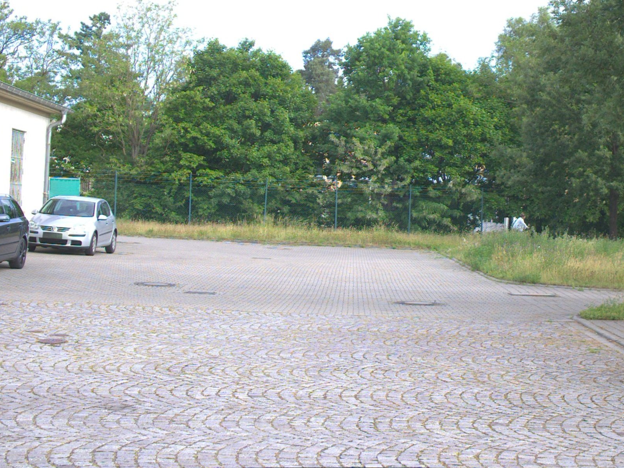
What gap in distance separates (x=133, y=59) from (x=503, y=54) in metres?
23.5

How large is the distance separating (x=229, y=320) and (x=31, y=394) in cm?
649

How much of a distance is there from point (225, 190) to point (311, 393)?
55897 millimetres

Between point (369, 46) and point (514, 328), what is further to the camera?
point (369, 46)

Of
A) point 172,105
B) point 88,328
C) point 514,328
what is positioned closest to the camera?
point 88,328

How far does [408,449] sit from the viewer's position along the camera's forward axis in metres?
8.23

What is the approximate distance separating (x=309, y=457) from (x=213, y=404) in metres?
1.93

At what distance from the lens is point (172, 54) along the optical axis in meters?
69.2

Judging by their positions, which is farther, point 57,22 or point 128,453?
point 57,22

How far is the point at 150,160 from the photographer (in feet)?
228

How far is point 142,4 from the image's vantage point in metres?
68.5

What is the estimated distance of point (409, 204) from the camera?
70.1 m

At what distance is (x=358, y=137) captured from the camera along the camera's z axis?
2700 inches

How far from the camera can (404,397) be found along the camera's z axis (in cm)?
1037

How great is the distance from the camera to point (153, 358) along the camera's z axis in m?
12.4

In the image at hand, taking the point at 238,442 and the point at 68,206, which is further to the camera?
the point at 68,206

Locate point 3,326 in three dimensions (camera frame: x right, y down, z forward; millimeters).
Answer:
(-3397, 1012, 14777)

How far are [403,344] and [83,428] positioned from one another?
6.01m

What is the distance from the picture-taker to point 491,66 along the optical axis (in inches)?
2713

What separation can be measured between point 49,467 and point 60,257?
23.1 m

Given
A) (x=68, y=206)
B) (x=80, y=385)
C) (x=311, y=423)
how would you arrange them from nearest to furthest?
(x=311, y=423) < (x=80, y=385) < (x=68, y=206)

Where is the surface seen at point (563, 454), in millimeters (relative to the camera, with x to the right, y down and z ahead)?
(1563, 1363, 8282)

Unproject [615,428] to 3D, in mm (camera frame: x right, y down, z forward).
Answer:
(2122, 1353, 9312)
